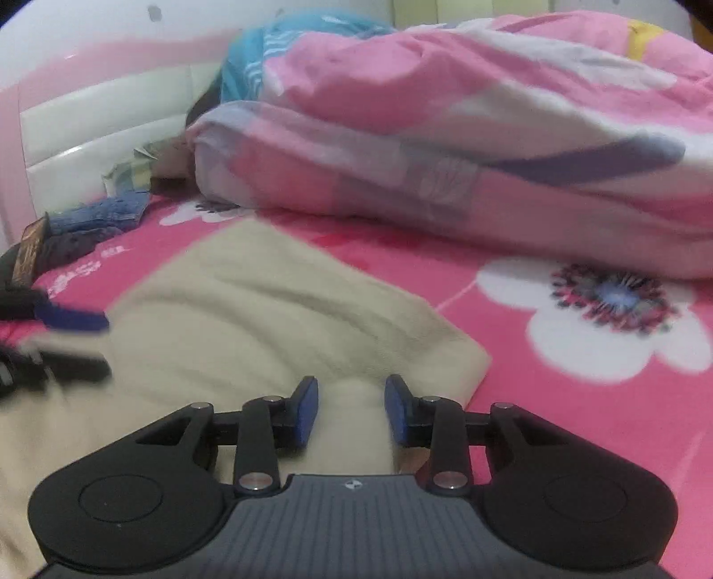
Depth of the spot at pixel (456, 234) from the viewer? 31.8 centimeters
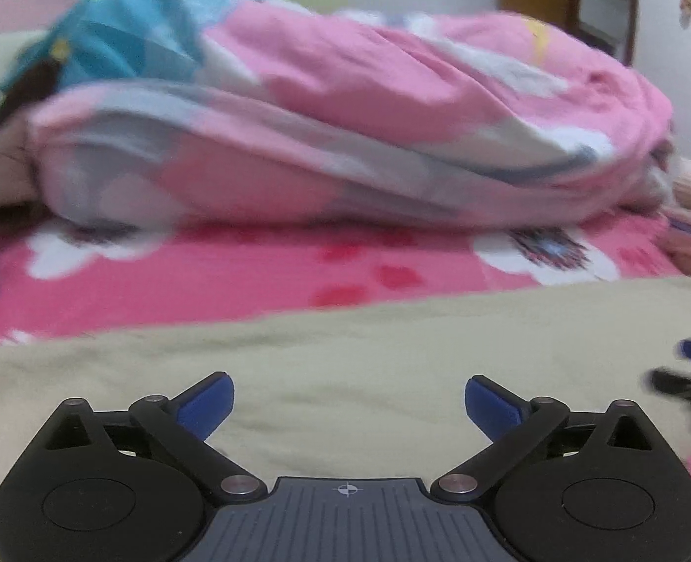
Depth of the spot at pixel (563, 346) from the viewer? 28.1 centimeters
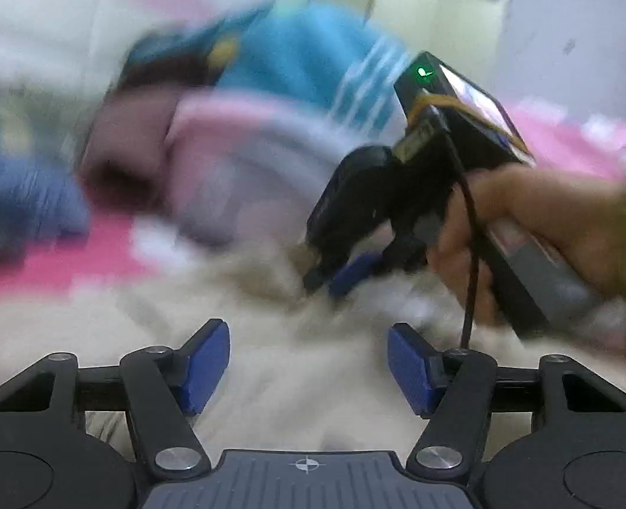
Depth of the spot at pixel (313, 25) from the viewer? 52.9 centimeters
